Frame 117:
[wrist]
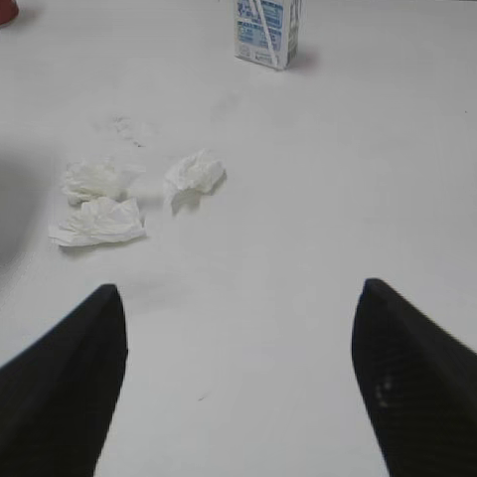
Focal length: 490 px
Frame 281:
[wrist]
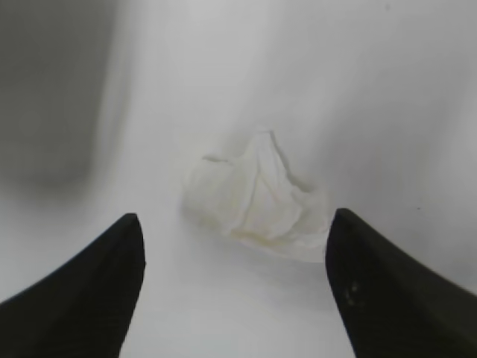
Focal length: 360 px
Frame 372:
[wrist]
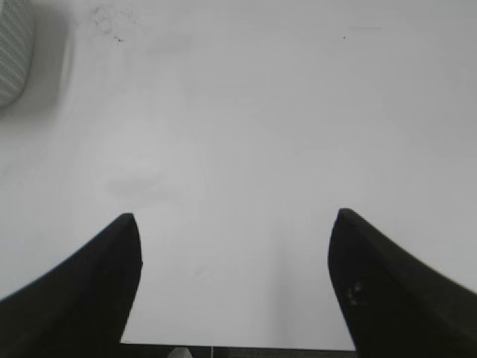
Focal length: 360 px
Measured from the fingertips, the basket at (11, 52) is 327 millimeters away.
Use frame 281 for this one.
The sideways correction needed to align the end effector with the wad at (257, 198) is 11 millimeters right.
